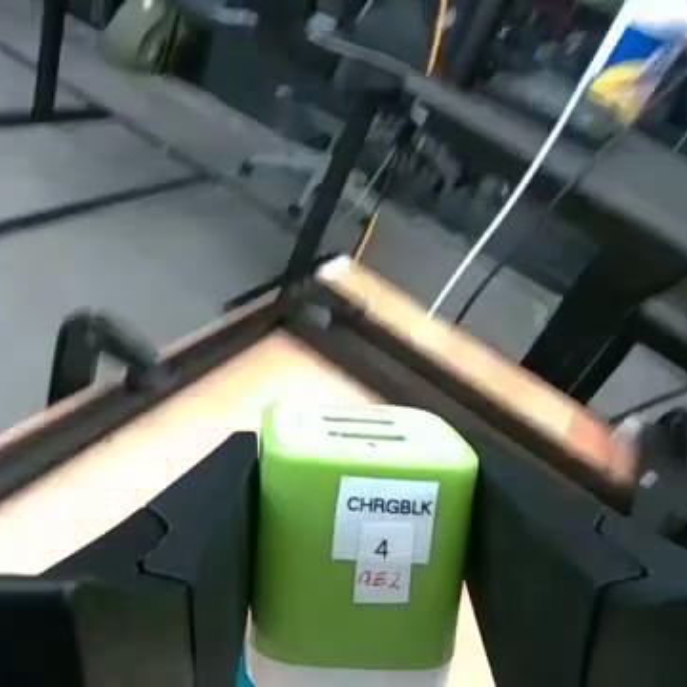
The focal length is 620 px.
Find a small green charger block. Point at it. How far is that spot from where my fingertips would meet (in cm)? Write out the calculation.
Where the fingertips would meet: at (351, 457), depth ≈ 11.0 cm
Small green charger block: at (367, 466), depth ≈ 8.3 cm
Forward = object depth - fingertip depth = 8.3 - 11.0 = -2.7 cm
Right of the fingertips ≈ 0.0 cm
Down from the fingertips ≈ -0.3 cm
Distance = √(forward² + right² + down²) = √((-2.7)² + 0.0² + (-0.3)²) = 2.7 cm
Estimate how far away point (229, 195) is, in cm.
272.0
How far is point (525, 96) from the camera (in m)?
0.887
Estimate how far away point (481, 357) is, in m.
0.591
